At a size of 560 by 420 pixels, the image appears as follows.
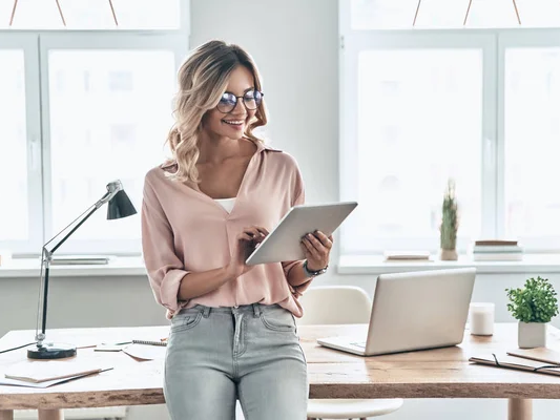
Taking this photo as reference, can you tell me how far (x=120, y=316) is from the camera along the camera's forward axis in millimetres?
3901

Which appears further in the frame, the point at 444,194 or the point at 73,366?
the point at 444,194

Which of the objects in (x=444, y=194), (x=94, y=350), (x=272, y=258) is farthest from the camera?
(x=444, y=194)

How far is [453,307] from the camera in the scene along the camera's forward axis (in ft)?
8.47

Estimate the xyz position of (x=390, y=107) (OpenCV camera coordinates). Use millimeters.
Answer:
(540, -501, 4257)

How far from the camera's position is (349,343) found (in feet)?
8.58

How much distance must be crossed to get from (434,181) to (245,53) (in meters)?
2.02

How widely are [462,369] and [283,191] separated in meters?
0.70

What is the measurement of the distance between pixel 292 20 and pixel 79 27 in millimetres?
1040

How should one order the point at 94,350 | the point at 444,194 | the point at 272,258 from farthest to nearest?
the point at 444,194 → the point at 94,350 → the point at 272,258

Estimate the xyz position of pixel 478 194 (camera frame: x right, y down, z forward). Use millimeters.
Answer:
(967, -74, 4227)

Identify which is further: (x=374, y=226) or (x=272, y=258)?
(x=374, y=226)

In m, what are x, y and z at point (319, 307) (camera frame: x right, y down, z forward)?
(0.15, 0.37, 3.36)

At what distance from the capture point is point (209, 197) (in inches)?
95.1

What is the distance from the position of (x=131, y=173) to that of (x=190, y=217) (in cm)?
186

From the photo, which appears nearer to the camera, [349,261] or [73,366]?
[73,366]

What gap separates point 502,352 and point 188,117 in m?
1.12

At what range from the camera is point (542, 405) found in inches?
156

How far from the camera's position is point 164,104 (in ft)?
13.7

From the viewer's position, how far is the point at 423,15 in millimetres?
4243

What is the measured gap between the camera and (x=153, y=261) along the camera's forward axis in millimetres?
2434

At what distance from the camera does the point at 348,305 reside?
3354mm

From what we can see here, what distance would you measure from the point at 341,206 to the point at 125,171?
7.20 feet
